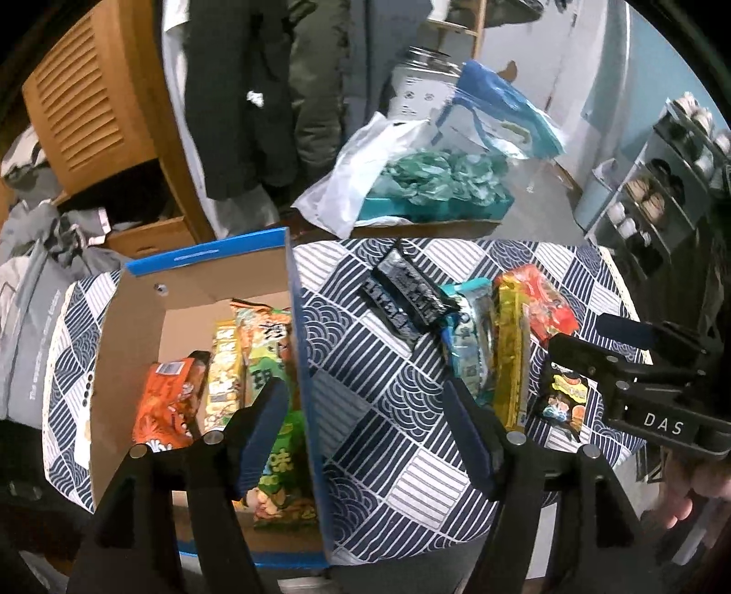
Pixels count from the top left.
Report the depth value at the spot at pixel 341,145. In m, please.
0.459m, roughly.

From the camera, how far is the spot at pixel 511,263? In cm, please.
40.1cm or so.

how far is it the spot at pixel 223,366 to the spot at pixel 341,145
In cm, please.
I'd say 42.7cm.

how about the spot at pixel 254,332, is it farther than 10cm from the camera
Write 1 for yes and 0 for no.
1

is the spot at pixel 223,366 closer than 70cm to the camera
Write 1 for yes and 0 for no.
1

